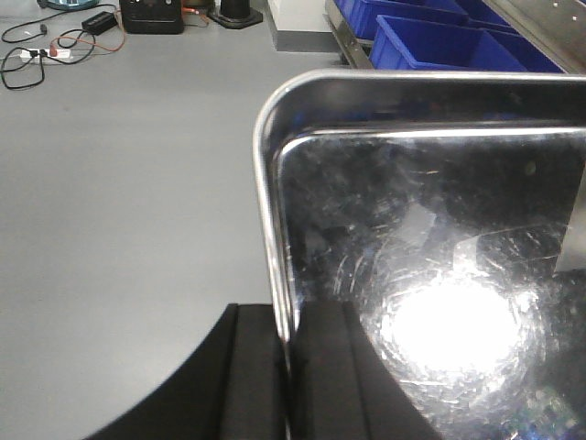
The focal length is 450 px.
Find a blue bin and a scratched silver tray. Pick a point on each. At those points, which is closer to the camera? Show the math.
Blue bin: pixel (432, 48), depth ~ 189.1 cm
Scratched silver tray: pixel (422, 196), depth ~ 19.7 cm
Depths: 19.7 < 189.1
Closer to the camera: scratched silver tray
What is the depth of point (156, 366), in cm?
115.8
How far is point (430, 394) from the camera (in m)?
0.16
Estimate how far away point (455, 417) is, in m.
0.16
